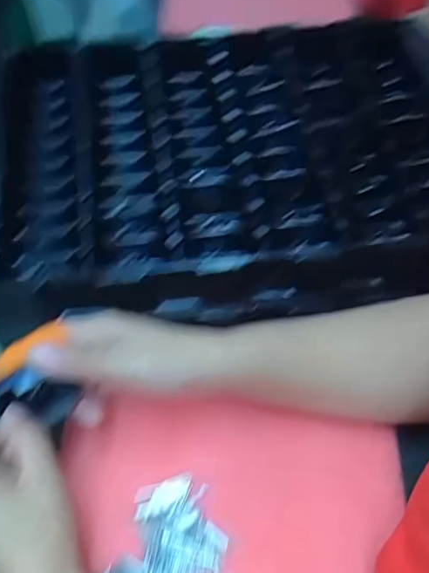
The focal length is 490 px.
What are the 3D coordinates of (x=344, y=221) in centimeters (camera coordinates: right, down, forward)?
(11.4, -4.9, 44.0)

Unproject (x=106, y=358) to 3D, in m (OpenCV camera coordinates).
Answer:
(-0.071, 0.051, 0.323)

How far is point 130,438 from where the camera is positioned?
0.357 m

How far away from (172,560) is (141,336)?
15.7 cm

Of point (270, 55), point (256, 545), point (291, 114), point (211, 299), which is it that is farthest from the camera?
point (270, 55)

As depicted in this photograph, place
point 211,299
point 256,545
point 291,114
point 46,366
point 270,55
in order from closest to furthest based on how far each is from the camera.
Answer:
point 46,366, point 256,545, point 211,299, point 291,114, point 270,55

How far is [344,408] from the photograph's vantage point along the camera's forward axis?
356 millimetres

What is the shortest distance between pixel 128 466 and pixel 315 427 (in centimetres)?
14.9

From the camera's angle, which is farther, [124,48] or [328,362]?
[124,48]

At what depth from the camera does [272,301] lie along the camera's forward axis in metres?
0.412

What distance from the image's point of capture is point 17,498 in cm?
27.1

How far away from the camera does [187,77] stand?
0.604 metres

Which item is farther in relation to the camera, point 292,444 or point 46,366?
point 292,444

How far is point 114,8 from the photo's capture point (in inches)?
26.28

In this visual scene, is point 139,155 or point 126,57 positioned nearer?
point 139,155

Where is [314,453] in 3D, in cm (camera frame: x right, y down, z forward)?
(8.0, 13.7, 36.6)

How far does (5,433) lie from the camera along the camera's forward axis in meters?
0.292

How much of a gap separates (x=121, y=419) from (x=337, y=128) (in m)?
0.352

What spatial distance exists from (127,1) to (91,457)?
1.765ft

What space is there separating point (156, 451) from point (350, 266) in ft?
0.719

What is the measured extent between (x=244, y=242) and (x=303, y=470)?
0.194 meters

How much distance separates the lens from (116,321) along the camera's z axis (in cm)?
33.5

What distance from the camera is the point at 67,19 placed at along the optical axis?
61.0 centimetres
